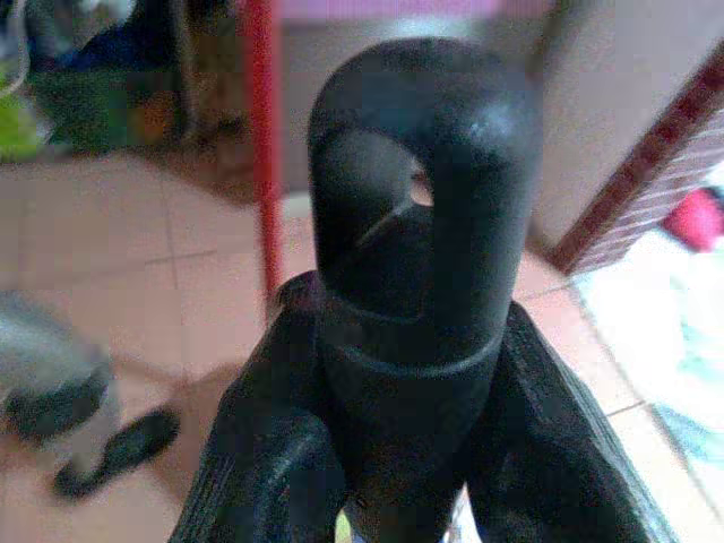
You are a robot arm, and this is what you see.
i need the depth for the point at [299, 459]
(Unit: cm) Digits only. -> 5.6
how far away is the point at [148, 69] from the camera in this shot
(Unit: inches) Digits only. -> 36.0
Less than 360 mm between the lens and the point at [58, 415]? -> No
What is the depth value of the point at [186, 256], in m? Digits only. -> 1.019
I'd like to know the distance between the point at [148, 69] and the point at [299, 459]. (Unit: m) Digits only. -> 1.043
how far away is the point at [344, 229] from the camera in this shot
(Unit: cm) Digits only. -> 6.4
